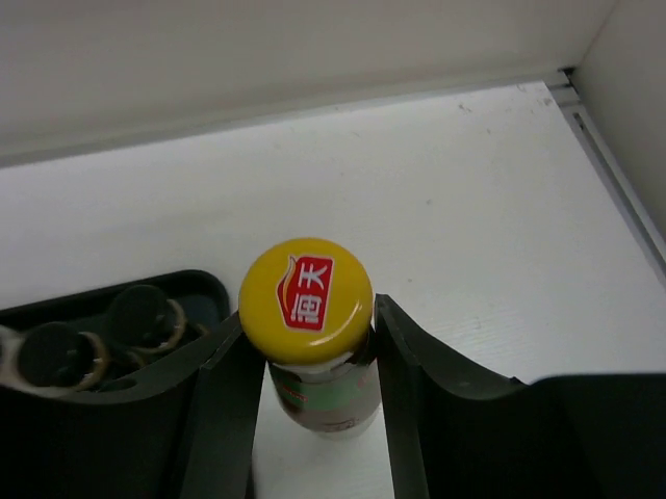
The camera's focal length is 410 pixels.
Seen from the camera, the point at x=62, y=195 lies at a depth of 437 mm.
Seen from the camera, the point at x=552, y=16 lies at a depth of 443 mm.
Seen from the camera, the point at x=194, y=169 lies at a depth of 449 mm.
